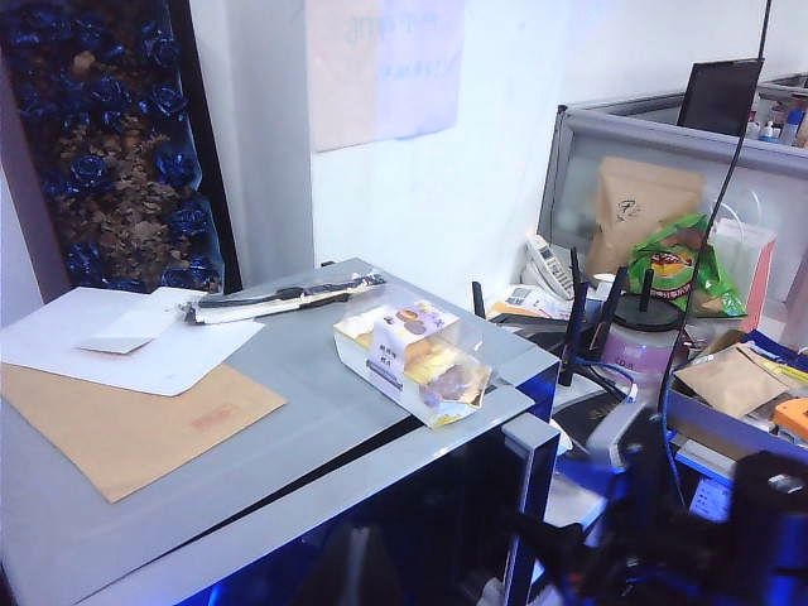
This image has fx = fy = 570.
fingers to the microwave at pixel x=254, y=442 forward along the gripper's axis	26 centimetres.
the microwave at pixel x=254, y=442 horizontal side vs hand	Left.
